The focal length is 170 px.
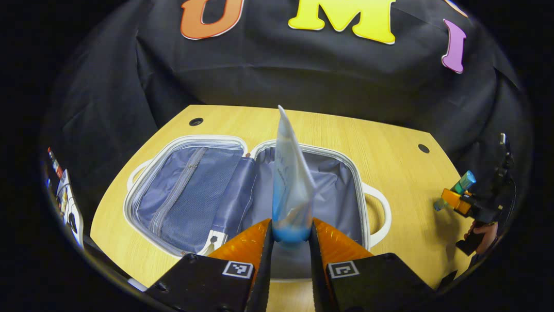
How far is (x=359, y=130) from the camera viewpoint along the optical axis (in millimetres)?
498

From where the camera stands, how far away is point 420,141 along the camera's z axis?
1.471ft

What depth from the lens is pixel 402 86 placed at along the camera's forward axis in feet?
1.295

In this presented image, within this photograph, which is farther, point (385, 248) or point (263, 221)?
point (385, 248)

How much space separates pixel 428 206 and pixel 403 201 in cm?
9.1

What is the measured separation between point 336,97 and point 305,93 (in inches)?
4.29

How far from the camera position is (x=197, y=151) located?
353 millimetres

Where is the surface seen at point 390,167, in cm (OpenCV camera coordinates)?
(30.9, 4.0, 36.8)

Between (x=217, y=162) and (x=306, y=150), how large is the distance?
0.191 metres

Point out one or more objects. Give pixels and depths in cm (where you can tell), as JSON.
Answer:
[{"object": "open suitcase", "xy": [246, 195], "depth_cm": 25.3}, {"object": "tube", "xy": [290, 190]}]

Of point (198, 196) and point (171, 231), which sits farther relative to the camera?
point (198, 196)

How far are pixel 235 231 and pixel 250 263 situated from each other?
0.148 meters

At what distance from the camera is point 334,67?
1.391 ft

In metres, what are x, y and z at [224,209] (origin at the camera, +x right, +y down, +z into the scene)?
(-0.076, 0.086, 0.214)

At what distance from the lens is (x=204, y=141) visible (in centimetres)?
36.4

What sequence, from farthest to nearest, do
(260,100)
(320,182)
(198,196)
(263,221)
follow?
(260,100) > (320,182) > (198,196) > (263,221)

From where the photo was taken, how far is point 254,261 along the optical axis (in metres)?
0.076

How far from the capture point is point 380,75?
39.7 cm
